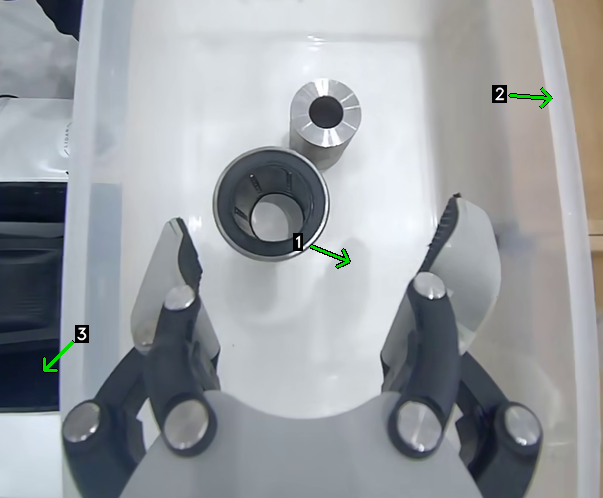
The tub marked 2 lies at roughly 113 millimetres from the camera.
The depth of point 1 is 207 millimetres.
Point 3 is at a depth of 504 millimetres.
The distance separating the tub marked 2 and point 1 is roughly 139 millimetres.
